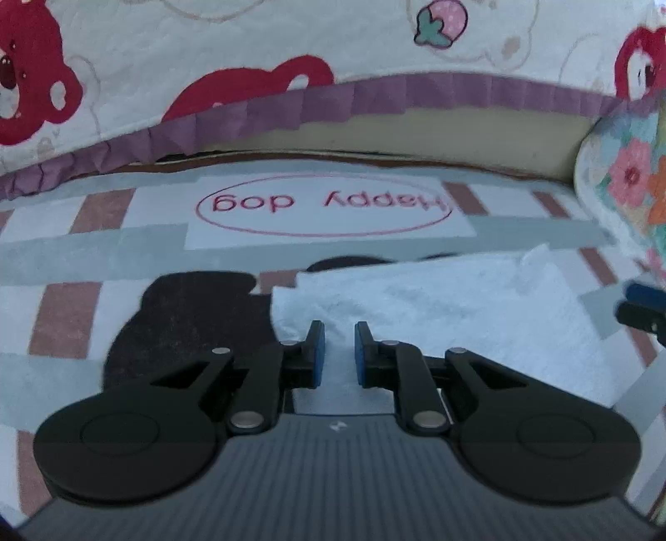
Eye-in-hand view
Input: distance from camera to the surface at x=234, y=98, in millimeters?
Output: 292mm
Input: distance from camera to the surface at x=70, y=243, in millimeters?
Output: 219mm
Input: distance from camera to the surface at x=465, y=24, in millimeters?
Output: 265mm
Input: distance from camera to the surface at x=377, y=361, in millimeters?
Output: 99mm
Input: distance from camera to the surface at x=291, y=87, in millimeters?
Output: 299mm
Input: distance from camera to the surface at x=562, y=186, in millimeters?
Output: 478mm
